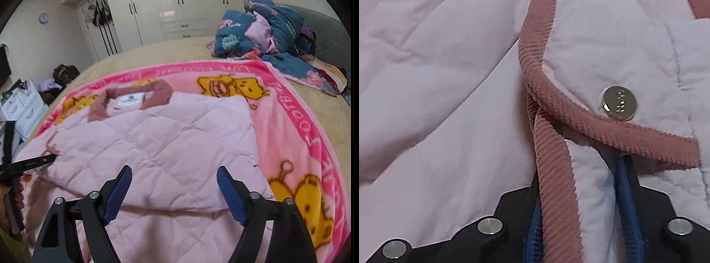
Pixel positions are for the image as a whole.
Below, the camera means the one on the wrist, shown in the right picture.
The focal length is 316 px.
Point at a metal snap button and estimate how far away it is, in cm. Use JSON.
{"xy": [619, 102], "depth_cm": 12.2}
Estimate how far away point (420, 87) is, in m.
0.132
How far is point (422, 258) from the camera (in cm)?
6.6
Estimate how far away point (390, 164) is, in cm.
11.4
